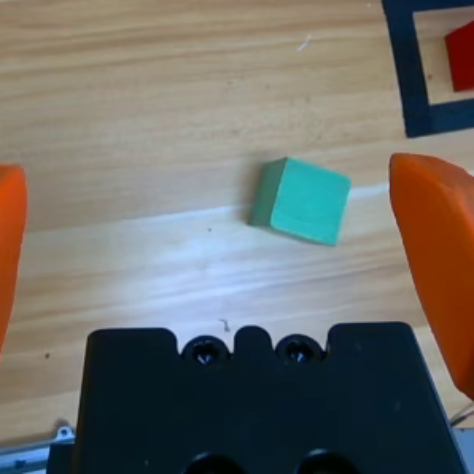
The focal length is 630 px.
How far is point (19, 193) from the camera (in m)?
0.13
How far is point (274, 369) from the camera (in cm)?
7.5
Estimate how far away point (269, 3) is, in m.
0.40
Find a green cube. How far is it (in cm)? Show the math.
Location: (303, 198)
Endpoints: (259, 189), (344, 211)
Span in pixels = √((344 − 259)² + (211 − 189)²) = 88 px
Real span ≈ 5.0 cm
Distance = focal length × real span ÷ span in pixels = 630 × 5.0 ÷ 88 = 35.8 cm
